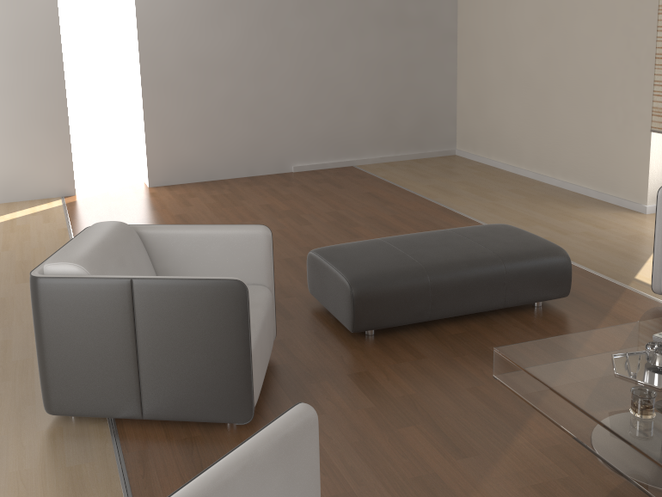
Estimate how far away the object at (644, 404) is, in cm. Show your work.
Edges: (642, 386), (642, 419)
Actual size: about 10.8 cm
Size in the image = 419 - 386 = 33 px
Focal length: about 760 px
Depth = focal length * actual size / size in the image = 760 * 10.8 / 33 = 248.7 cm
